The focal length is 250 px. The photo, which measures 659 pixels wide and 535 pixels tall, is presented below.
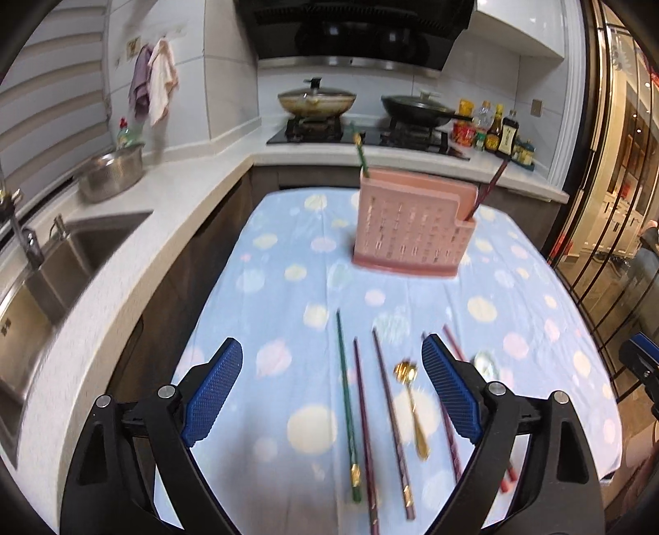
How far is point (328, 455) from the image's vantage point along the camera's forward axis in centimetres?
19.6

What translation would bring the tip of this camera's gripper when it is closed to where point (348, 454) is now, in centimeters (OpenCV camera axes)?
(1.8, 14.7, 6.6)

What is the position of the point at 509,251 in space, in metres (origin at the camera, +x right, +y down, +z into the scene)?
(0.401, -0.034, 0.465)

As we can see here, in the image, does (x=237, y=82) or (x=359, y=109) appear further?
(x=359, y=109)

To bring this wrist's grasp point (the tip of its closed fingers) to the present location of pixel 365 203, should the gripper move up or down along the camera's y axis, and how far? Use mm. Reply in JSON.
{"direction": "up", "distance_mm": 121}

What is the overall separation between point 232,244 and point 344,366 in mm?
523

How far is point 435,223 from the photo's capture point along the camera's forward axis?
33.3 centimetres

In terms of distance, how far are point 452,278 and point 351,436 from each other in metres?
0.30

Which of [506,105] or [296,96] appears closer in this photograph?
[296,96]

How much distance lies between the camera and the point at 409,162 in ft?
2.38

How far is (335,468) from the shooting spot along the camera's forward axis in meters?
0.18

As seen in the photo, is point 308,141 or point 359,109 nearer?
point 308,141

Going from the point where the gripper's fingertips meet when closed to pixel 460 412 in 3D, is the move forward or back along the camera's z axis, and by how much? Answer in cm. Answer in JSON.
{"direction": "back", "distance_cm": 6.3}

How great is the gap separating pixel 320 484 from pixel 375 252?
321 millimetres

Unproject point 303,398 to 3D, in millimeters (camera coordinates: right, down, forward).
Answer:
(-29, 140, 243)

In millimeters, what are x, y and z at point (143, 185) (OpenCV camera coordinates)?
(-544, -238, 564)

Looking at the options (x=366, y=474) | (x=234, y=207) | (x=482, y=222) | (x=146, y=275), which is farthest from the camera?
(x=234, y=207)

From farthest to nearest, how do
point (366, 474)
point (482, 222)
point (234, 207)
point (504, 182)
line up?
point (504, 182) → point (234, 207) → point (482, 222) → point (366, 474)

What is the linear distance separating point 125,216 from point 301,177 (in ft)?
1.78

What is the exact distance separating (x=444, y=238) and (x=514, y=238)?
1.089 ft

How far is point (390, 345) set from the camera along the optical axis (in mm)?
297

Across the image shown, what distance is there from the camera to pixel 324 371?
0.27m

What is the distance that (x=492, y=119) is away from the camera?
0.96 metres

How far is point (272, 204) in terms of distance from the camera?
558 mm

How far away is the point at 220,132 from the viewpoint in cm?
74.5

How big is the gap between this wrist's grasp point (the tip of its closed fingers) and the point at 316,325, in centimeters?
19.0

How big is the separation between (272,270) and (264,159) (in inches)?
19.58
